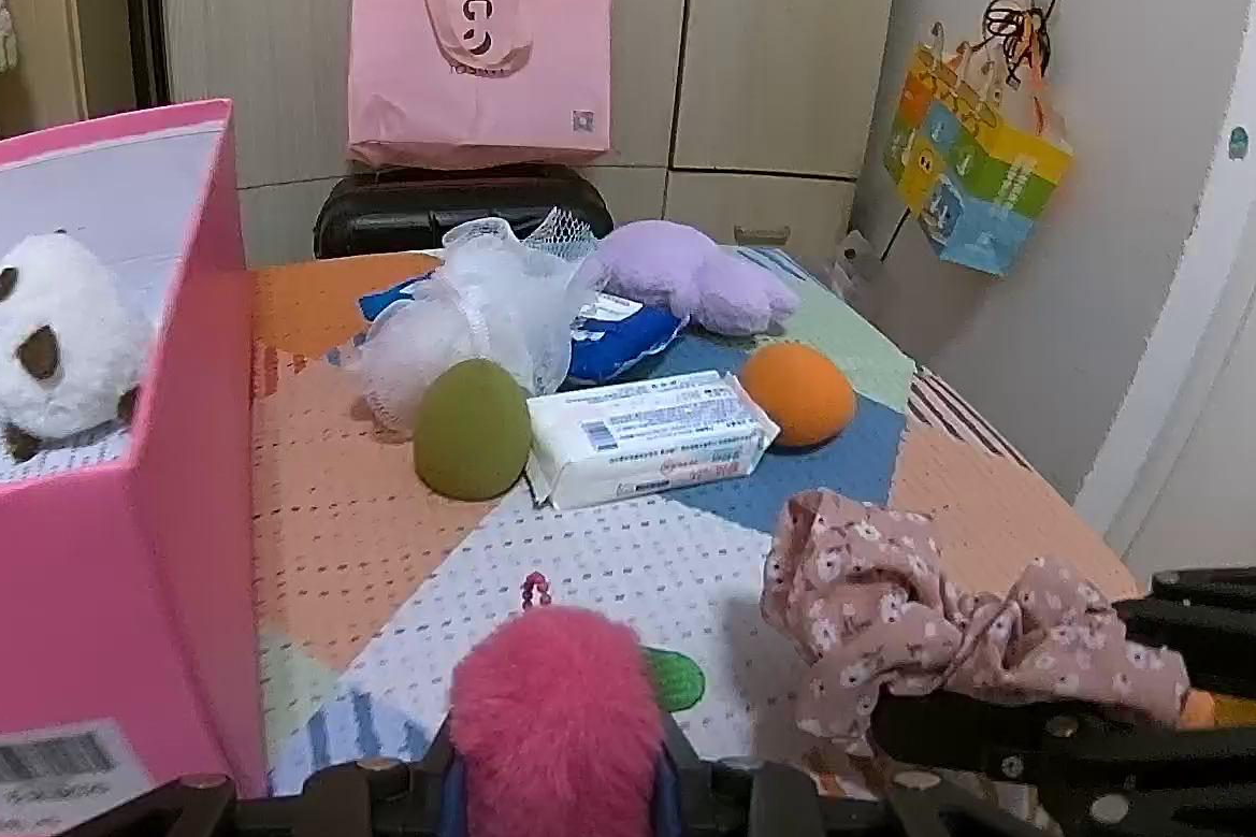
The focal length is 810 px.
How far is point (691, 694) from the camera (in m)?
0.209
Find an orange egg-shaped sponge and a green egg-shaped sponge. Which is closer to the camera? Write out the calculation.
Orange egg-shaped sponge: at (800, 392), depth ≈ 28.2 cm
Green egg-shaped sponge: at (468, 428), depth ≈ 25.5 cm
Depths: 25.5 < 28.2
Closer: green egg-shaped sponge
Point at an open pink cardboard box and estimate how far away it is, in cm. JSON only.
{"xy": [6, 630], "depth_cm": 10.6}
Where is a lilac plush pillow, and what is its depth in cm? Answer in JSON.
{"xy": [694, 285], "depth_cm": 35.6}
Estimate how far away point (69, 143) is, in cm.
27.8
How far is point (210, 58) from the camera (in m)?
0.825
